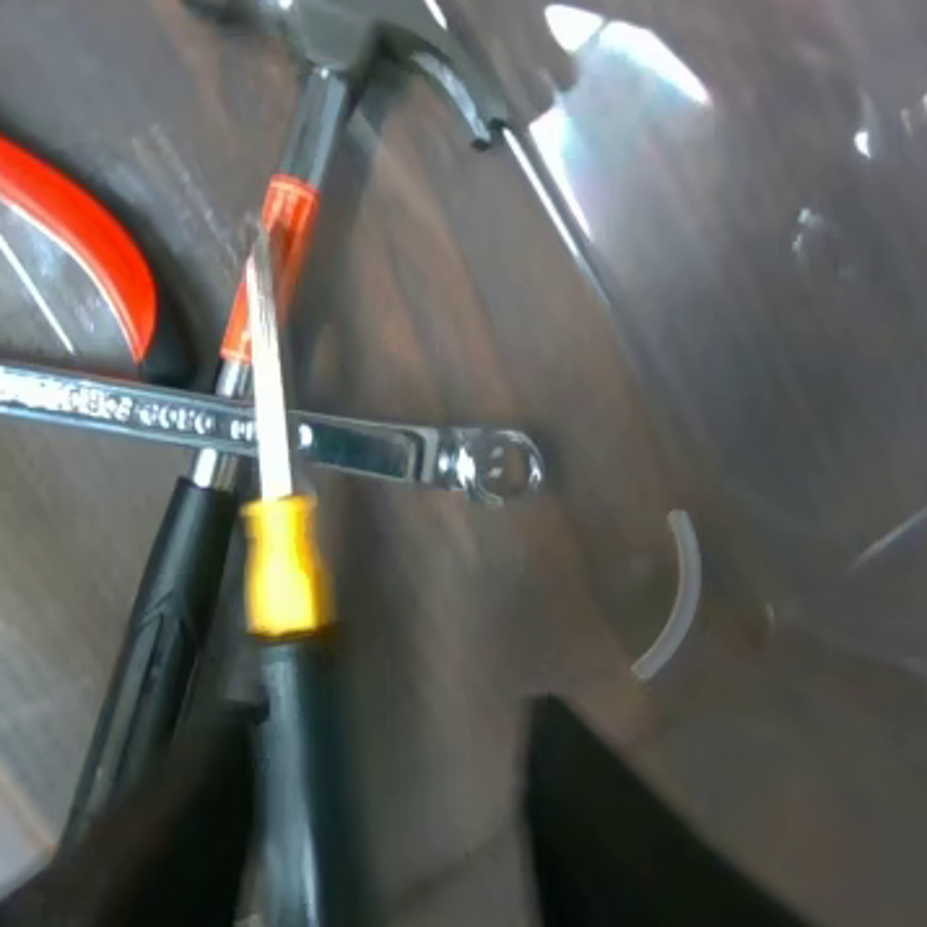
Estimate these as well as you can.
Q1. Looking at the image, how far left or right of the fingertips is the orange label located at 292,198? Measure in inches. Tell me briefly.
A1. 0.6 inches to the left to line up with the orange label located at 292,198.

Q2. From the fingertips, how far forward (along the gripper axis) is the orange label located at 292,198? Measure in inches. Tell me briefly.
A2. 3.7 inches ahead.

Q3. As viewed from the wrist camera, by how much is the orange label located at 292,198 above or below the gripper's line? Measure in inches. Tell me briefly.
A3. Jog 1.9 inches up.

